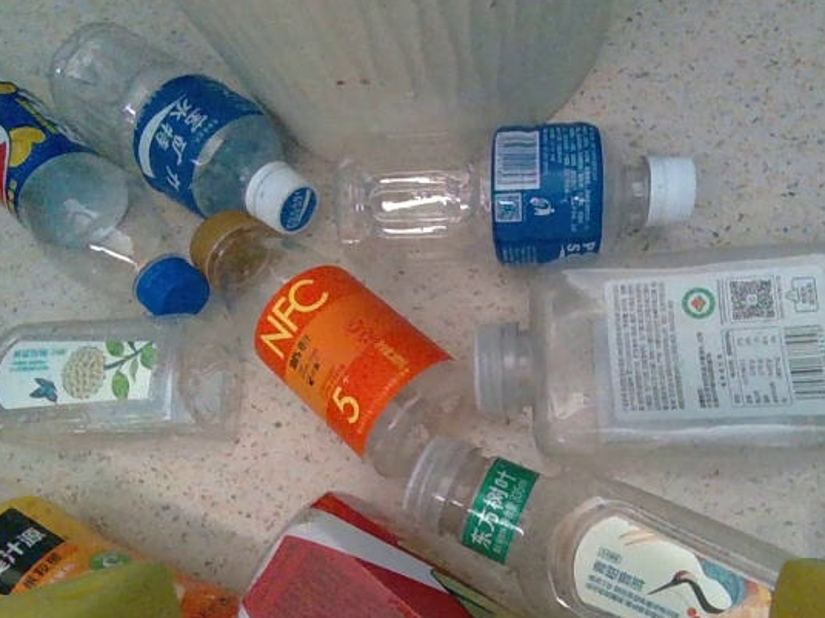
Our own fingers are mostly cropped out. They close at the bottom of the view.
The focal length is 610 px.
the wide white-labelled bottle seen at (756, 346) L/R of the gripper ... Right.
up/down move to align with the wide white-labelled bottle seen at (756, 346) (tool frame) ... Down 2.3 centimetres.
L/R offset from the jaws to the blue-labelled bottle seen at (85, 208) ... Left 18.9 centimetres.
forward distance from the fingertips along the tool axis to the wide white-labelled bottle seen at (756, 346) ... 14.4 centimetres.
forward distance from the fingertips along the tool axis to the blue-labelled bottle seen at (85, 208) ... 23.0 centimetres.
